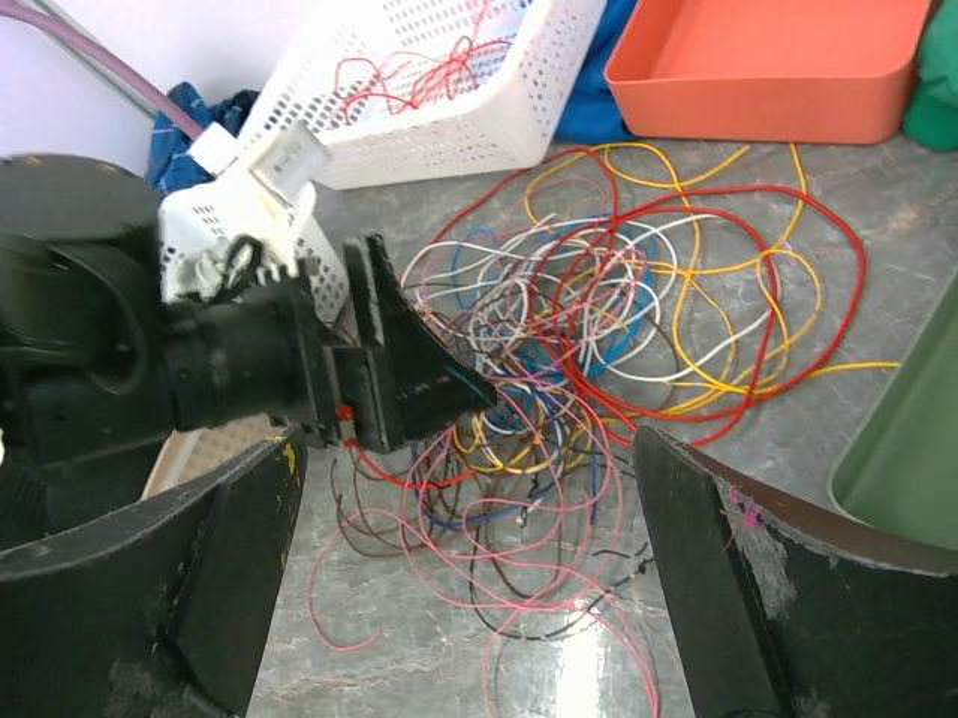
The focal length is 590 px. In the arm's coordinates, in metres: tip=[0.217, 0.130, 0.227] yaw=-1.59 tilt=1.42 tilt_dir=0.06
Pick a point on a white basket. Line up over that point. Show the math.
White basket: pixel (497, 126)
Spot straight below the gripper: (673, 577)
Gap right in the image ~ -0.049 m
Gap up in the image ~ 0.296 m
Image right, in the arm's axes = (cos(yaw), sin(yaw)) = (cos(-1.59), sin(-1.59)) = (-0.019, -1.000)
Image up, in the arm's axes = (-sin(yaw), cos(yaw)) = (1.000, -0.019)
Move = gap right * image right + gap up * image up = -0.049 * (-0.019, -1.000) + 0.296 * (1.000, -0.019) = (0.297, 0.043) m
Target = tip + move = (0.217, 0.130) + (0.297, 0.043) = (0.514, 0.173) m
Distance to move = sqrt(0.297**2 + 0.043**2) = 0.300 m
Already lined up (within 0.02 m)? 0.300 >= 0.02, so no
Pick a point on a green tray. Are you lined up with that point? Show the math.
Green tray: pixel (892, 482)
Spot straight below the gripper: (673, 577)
Gap right in the image ~ 0.111 m
Gap up in the image ~ 0.032 m
Image right, in the arm's axes = (cos(yaw), sin(yaw)) = (cos(-1.59), sin(-1.59)) = (-0.019, -1.000)
Image up, in the arm's axes = (-sin(yaw), cos(yaw)) = (1.000, -0.019)
Move = gap right * image right + gap up * image up = 0.111 * (-0.019, -1.000) + 0.032 * (1.000, -0.019) = (0.030, -0.112) m
Target = tip + move = (0.217, 0.130) + (0.030, -0.112) = (0.247, 0.018) m
Distance to move = sqrt(0.030**2 + (-0.112)**2) = 0.116 m
Lined up (within 0.02 m)? 0.116 >= 0.02, so no
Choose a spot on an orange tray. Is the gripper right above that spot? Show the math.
Orange tray: pixel (743, 63)
Spot straight below the gripper: (673, 577)
Gap right in the image ~ 0.117 m
Gap up in the image ~ 0.349 m
Image right, in the arm's axes = (cos(yaw), sin(yaw)) = (cos(-1.59), sin(-1.59)) = (-0.019, -1.000)
Image up, in the arm's axes = (-sin(yaw), cos(yaw)) = (1.000, -0.019)
Move = gap right * image right + gap up * image up = 0.117 * (-0.019, -1.000) + 0.349 * (1.000, -0.019) = (0.347, -0.124) m
Target = tip + move = (0.217, 0.130) + (0.347, -0.124) = (0.564, 0.006) m
Distance to move = sqrt(0.347**2 + (-0.124)**2) = 0.368 m
Lined up (within 0.02 m)? 0.368 >= 0.02, so no
